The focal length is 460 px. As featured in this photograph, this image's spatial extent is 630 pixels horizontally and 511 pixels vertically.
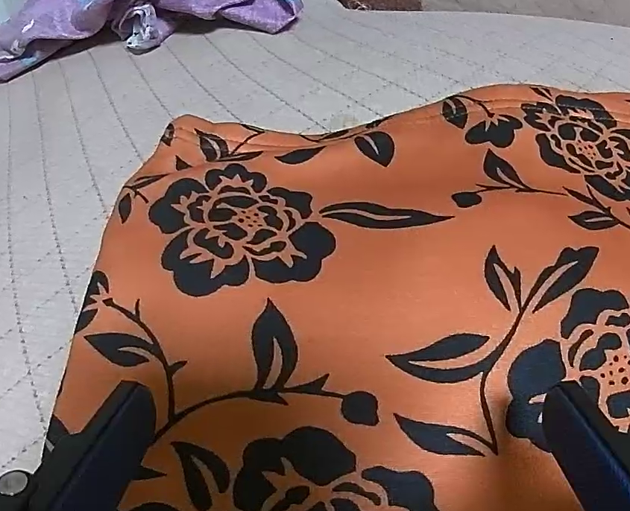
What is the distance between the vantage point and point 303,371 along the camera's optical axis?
0.14 meters

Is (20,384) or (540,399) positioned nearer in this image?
(540,399)

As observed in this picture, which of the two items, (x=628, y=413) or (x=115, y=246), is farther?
(x=115, y=246)

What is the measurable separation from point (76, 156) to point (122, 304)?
0.635 ft

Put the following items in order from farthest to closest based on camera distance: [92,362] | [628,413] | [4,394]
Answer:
[4,394]
[92,362]
[628,413]

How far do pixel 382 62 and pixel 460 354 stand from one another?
0.26 metres

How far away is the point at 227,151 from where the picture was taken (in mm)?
233

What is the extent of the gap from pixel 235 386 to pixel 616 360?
120 mm

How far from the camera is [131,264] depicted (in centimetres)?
16.7

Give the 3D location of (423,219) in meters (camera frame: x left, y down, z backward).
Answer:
(-0.039, -0.013, -0.163)

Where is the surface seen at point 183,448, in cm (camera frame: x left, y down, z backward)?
(4.0, 5.8, -12.5)

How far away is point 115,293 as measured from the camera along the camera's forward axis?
6.28 inches

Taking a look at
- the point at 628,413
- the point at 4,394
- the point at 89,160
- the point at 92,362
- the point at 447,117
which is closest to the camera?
the point at 628,413

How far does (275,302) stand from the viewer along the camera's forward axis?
0.15 metres

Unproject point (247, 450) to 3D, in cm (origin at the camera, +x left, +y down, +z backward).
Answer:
(2.0, 5.6, -12.3)

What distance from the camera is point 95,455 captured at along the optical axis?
0.08m

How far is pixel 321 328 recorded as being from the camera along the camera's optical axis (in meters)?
0.14

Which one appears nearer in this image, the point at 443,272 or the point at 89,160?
the point at 443,272

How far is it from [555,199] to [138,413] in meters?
0.16

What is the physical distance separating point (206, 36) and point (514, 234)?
13.90 inches

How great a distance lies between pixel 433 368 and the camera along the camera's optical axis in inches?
5.16

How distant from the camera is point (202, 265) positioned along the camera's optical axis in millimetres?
164

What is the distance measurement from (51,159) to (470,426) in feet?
1.08
